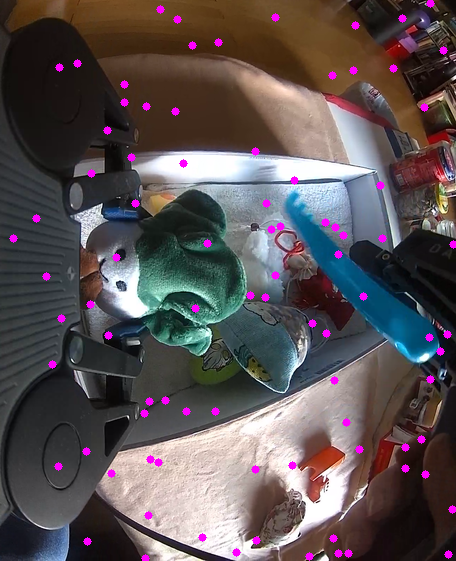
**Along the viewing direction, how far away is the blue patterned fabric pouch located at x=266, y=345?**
Somewhere near 186 mm.

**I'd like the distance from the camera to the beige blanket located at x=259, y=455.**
I'd say 316 mm.

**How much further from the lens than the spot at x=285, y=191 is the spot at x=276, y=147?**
Close to 57 mm.

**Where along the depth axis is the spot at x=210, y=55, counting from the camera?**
About 319 mm from the camera.

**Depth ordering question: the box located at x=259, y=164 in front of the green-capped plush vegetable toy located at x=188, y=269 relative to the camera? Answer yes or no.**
No.

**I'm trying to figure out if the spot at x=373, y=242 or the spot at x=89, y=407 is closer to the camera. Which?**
It's the spot at x=89, y=407.

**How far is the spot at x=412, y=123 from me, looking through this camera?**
That's 1087 mm.

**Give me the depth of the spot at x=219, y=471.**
That's 293 mm.

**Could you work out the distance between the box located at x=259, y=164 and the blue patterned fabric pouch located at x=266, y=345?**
About 158 mm apart.

